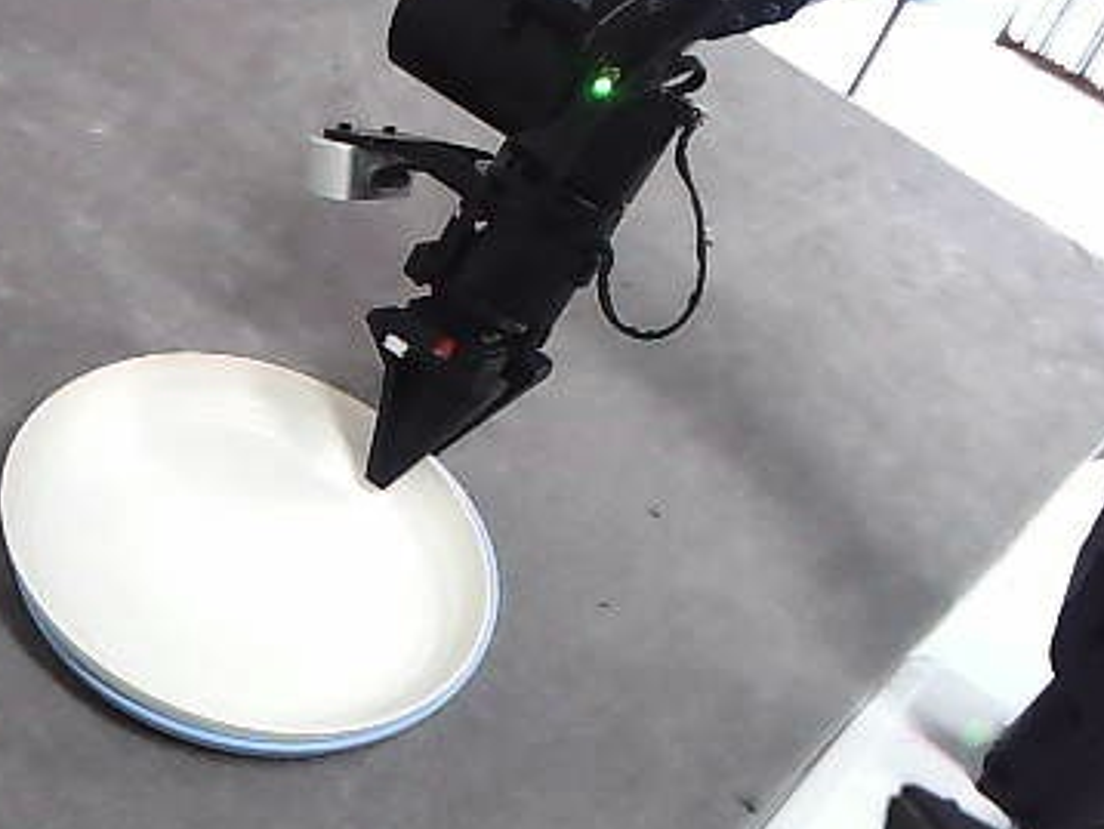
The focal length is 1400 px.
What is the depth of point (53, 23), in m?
0.851
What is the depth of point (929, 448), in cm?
78.2
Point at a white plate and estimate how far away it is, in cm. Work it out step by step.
Location: (257, 602)
Edges: (13, 442), (471, 671)
Size in the image = sqrt((471 - 13)^2 + (671 - 442)^2) = 512 px
Actual size ≈ 20.3 cm
Distance from the camera = focal length * actual size / size in the image = 1400 * 20.3 / 512 = 55.5 cm
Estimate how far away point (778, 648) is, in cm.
64.4
